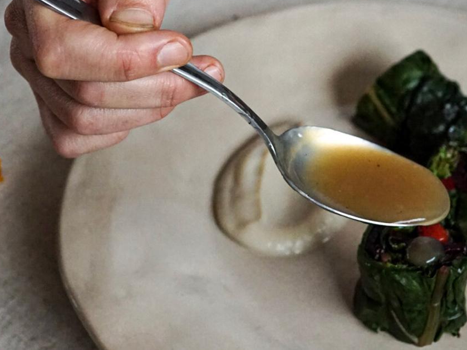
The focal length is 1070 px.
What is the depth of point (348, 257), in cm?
42.8
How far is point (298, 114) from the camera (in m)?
0.478
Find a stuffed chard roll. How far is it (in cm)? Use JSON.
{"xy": [416, 108], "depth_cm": 46.8}
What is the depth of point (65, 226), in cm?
41.3
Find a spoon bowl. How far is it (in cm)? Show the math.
Pixel: (359, 178)
Endpoints: (276, 147), (447, 211)
Size in the image = √((447 − 276)² + (211 − 147)²) = 183 px
Physical size ≈ 6.9 cm
Depth = focal length × physical size / size in the image = 1070 × 6.9 / 183 = 40.3 cm
